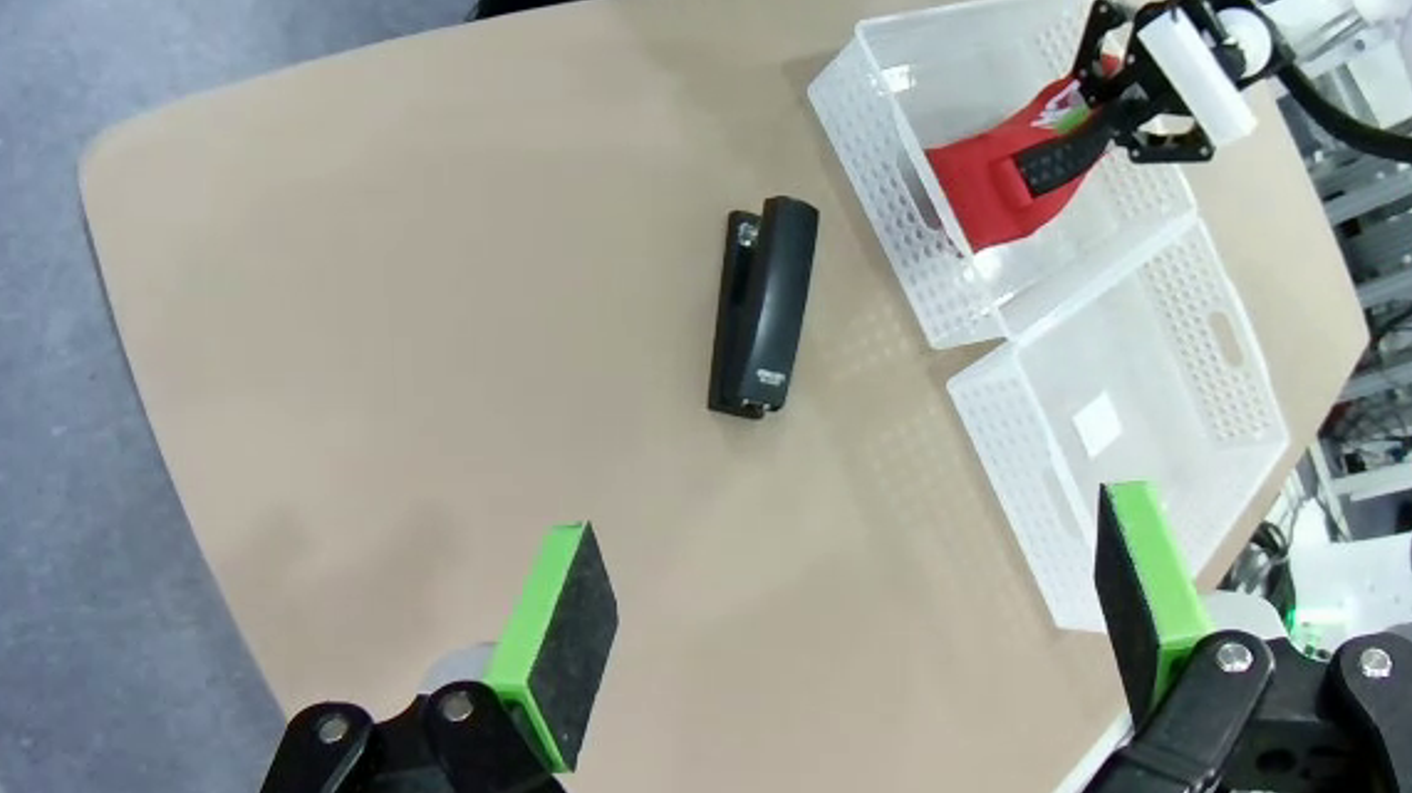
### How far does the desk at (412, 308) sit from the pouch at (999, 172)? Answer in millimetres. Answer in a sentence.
The distance separating the pouch at (999, 172) and the desk at (412, 308) is roughly 336mm.

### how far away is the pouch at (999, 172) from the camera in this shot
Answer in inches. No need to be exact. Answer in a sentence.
The range from the camera to the pouch at (999, 172) is 20in.

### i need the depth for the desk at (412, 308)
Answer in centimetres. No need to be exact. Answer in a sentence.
The desk at (412, 308) sits 41cm from the camera.

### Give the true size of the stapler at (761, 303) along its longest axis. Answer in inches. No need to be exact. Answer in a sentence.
Lengthwise, the stapler at (761, 303) comes in at around 5in.

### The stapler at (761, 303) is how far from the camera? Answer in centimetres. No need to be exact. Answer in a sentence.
The stapler at (761, 303) lies at roughly 46cm from the camera.

